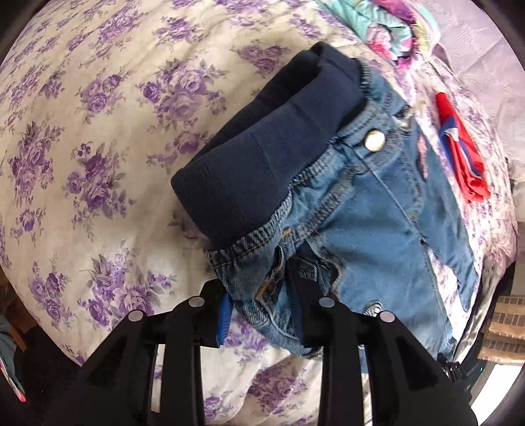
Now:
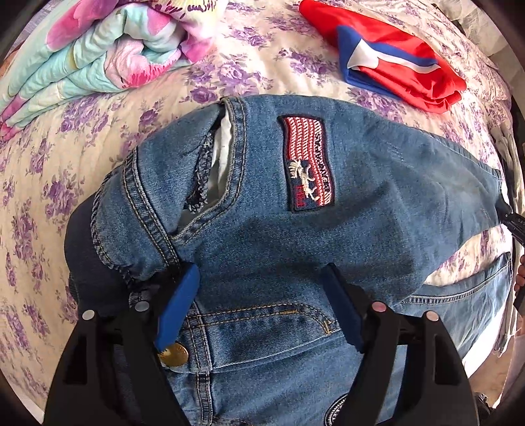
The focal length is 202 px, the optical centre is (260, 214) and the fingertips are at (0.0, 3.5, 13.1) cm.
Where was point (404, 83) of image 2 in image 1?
[461, 162]
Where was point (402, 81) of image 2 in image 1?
[461, 161]
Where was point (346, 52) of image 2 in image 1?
[448, 124]
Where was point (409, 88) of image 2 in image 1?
[461, 167]
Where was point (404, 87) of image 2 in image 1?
[460, 164]
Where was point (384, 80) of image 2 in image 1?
[454, 152]
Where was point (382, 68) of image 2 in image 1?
[457, 145]
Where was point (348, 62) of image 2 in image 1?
[447, 129]
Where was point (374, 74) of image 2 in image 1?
[452, 144]
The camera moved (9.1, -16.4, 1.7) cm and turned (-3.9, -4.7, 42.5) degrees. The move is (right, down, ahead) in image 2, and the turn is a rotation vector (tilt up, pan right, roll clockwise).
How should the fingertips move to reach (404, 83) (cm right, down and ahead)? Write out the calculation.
In image 1: (461, 162)
Lens distortion: too large to triangulate
Depth by eye ≈ 14.7 cm
Right of the camera ≈ 16.4 cm
Down from the camera ≈ -15.0 cm
From the fingertips = (right, down, depth) - fingertips = (16.4, -15.0, 14.7) - (0.0, 3.5, 13.1) = (16.4, -18.5, 1.6) cm
Between the fingers? no
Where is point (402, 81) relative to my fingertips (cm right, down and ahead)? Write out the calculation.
In image 1: (461, 161)
Lens distortion: too large to triangulate
Depth by eye ≈ 14.6 cm
Right of the camera ≈ 16.1 cm
Down from the camera ≈ -15.1 cm
From the fingertips = (right, down, depth) - fingertips = (16.1, -15.1, 14.6) - (0.0, 3.5, 13.1) = (16.1, -18.6, 1.5) cm
Between the fingers? no
